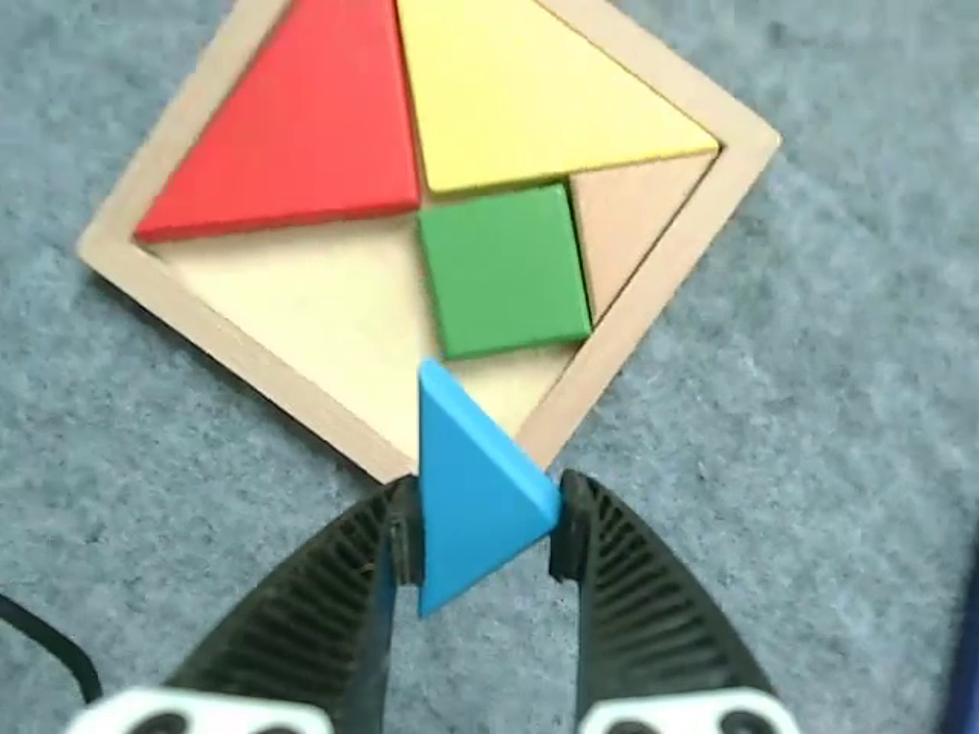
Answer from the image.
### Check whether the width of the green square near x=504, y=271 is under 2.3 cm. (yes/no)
No.

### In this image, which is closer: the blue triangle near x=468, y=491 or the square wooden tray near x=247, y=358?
The blue triangle is nearer.

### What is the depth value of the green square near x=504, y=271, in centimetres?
Around 16.0 cm.

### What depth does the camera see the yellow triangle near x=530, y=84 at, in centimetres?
Somewhere near 15.8 cm.

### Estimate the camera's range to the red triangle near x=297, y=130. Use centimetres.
Close to 16.0 cm.

